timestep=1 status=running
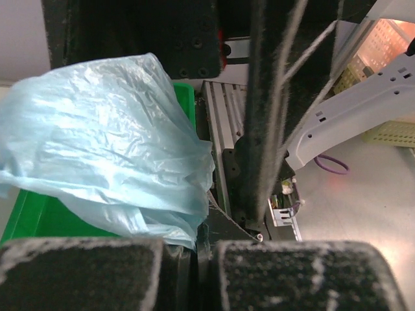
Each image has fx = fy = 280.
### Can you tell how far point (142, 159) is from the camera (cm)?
8.0

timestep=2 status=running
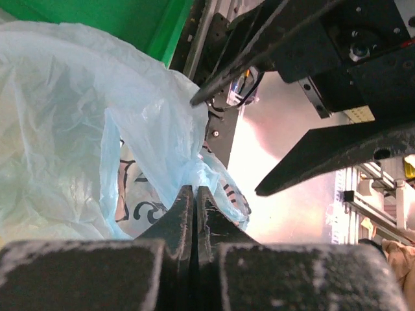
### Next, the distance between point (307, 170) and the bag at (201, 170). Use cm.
7.1

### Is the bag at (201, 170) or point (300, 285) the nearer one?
point (300, 285)

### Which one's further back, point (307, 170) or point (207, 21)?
point (207, 21)

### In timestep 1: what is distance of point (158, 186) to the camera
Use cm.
8.2

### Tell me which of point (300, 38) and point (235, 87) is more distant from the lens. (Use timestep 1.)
point (235, 87)

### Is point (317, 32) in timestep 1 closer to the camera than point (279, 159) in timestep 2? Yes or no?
Yes

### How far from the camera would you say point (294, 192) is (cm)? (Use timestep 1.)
53.6

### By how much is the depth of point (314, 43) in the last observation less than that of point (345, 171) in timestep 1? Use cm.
43.9

